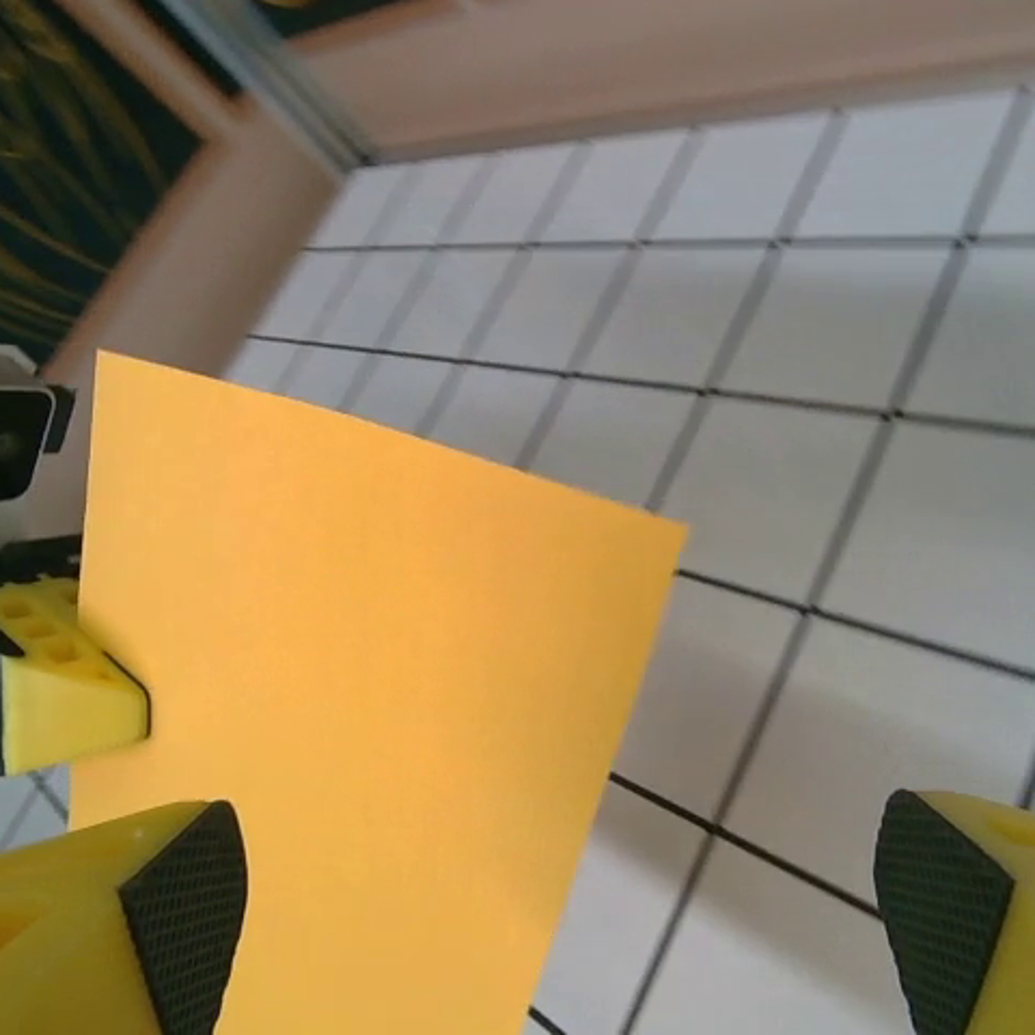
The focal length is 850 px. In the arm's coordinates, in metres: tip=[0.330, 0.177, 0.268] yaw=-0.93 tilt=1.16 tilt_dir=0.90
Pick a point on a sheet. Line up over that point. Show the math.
Sheet: pixel (348, 691)
Spot straight below the gripper: (968, 1028)
Error right in the picture: about -0.076 m
Error up in the picture: about 0.053 m
Picture right, in the arm's axes = (cos(yaw), sin(yaw)) = (cos(-0.93), sin(-0.93)) = (0.598, -0.802)
Picture up, in the arm's axes = (-sin(yaw), cos(yaw)) = (0.802, 0.598)
Move = error right * picture right + error up * picture up = -0.076 * (0.598, -0.802) + 0.053 * (0.802, 0.598) = (-0.003, 0.093) m
Goal = tip + move = (0.330, 0.177) + (-0.003, 0.093) = (0.327, 0.270) m
Length of the move = sqrt((-0.003)^2 + 0.093^2) = 0.093 m
Lined up before the move (within 0.02 m)? 0.093 >= 0.02, so no
